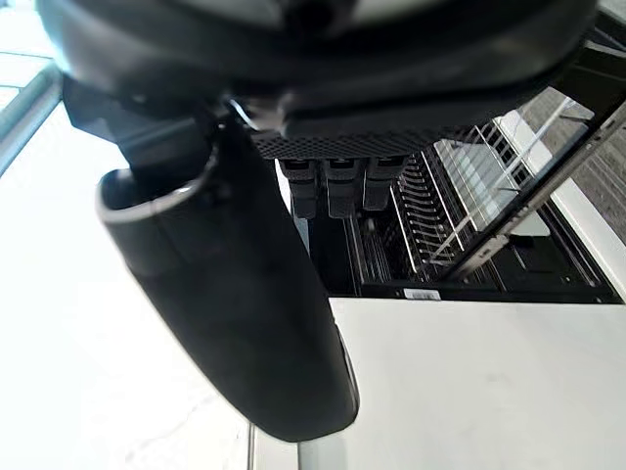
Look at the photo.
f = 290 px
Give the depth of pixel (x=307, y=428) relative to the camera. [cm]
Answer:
7.7 cm
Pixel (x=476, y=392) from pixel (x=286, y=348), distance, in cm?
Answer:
41.4 cm
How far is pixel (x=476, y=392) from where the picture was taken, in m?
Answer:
0.376 m
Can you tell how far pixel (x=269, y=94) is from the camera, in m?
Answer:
0.049 m
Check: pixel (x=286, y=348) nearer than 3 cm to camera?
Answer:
no
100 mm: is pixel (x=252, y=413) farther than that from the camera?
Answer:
no
